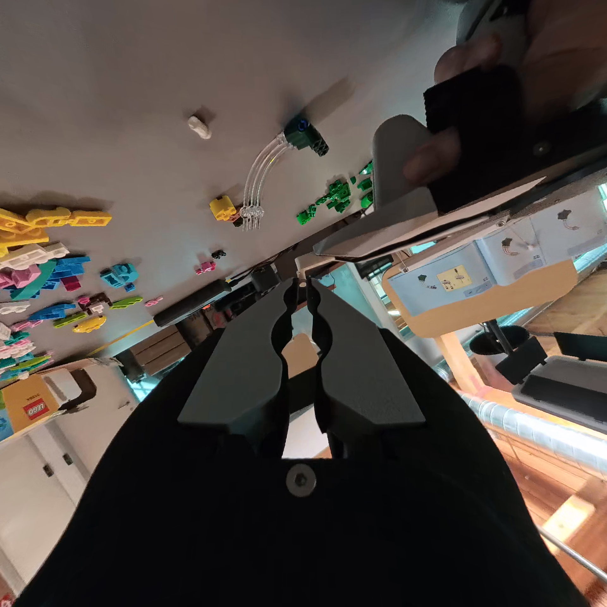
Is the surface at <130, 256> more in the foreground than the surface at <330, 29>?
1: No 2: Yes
1: No
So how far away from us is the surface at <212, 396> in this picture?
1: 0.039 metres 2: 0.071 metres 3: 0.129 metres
2: 0.071 metres
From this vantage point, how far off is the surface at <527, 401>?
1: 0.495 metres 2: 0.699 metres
2: 0.699 metres
